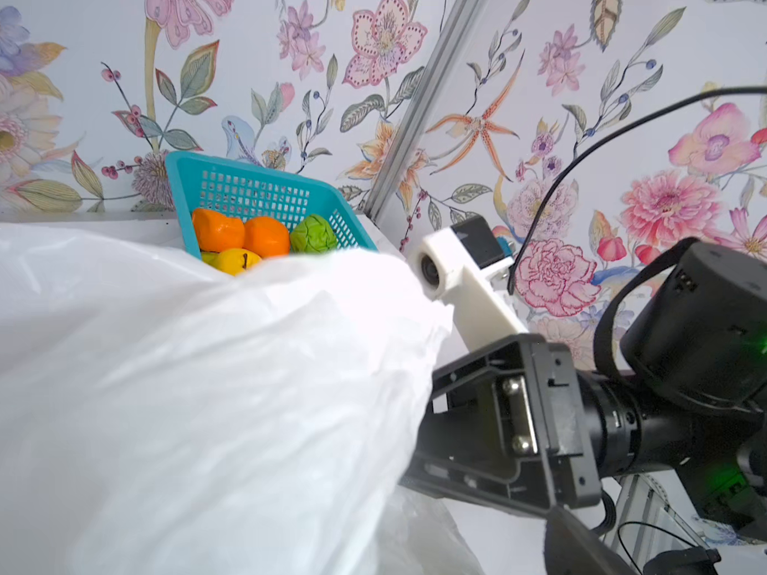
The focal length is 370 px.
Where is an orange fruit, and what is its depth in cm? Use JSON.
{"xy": [265, 234], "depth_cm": 54.6}
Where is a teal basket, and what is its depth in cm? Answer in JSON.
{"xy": [239, 189], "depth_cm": 55.8}
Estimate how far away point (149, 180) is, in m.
0.562
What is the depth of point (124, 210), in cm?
56.2
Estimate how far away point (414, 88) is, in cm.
76.8
